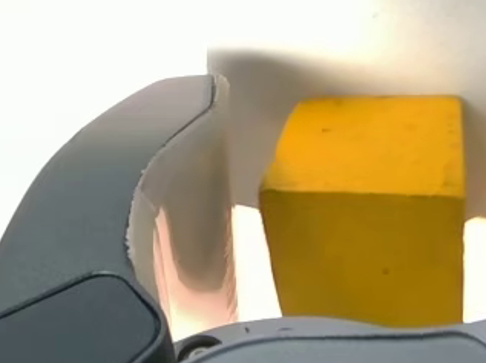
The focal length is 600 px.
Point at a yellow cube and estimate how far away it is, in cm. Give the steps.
Position in the image: (368, 207)
Opposite edges: (261, 212), (465, 212)
Apparent size = 465 - 261 = 204 px
True size ≈ 3.8 cm
Distance = focal length × true size / apparent size = 600 × 3.8 / 204 = 11.2 cm
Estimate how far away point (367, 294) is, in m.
0.121
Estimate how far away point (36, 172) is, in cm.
19.8
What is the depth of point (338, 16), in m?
0.137
